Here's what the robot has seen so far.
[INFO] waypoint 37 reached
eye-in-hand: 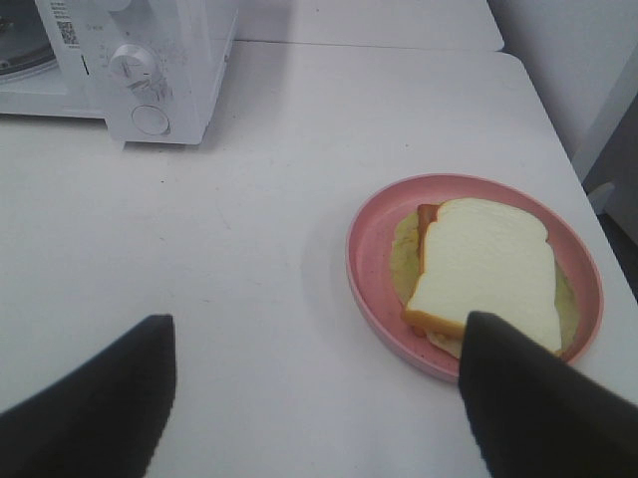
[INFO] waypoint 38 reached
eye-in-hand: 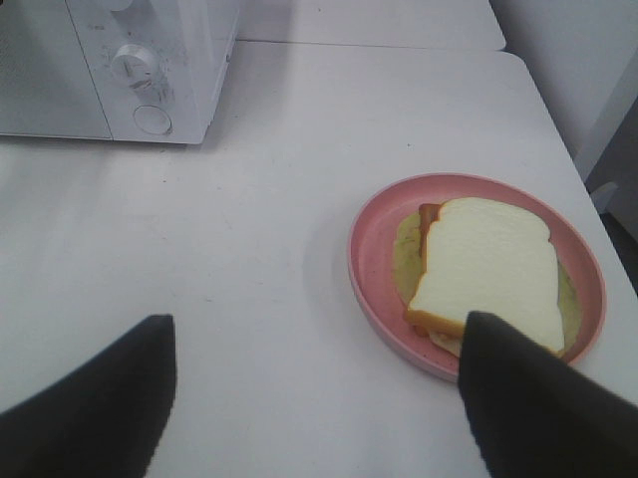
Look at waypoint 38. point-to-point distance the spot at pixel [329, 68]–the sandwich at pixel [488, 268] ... 38.1 cm.
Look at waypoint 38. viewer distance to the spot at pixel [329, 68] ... 65.9 cm.
